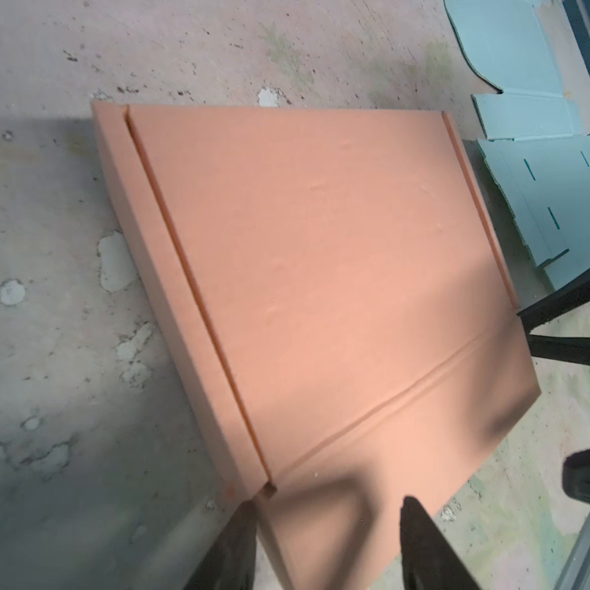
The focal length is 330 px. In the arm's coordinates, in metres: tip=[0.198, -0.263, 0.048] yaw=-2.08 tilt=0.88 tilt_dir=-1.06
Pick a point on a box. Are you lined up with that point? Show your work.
Box: at (316, 266)
Going straight down, the gripper lands at: (323, 514)
Gap right in the image ≈ -0.004 m
Gap up in the image ≈ 0.069 m
Image right, in the arm's axes = (cos(yaw), sin(yaw)) = (cos(-2.08), sin(-2.08)) = (-0.487, -0.873)
Image up, in the arm's axes = (-sin(yaw), cos(yaw)) = (0.873, -0.487)
Move = gap right × image right + gap up × image up = -0.004 × (-0.487, -0.873) + 0.069 × (0.873, -0.487) = (0.062, -0.030) m
Goal = tip + move = (0.198, -0.263) + (0.062, -0.030) = (0.260, -0.293) m
Distance to move = √(0.062² + (-0.030)²) = 0.069 m
Lined up (within 0.02 m)? 0.069 ≥ 0.02, so no
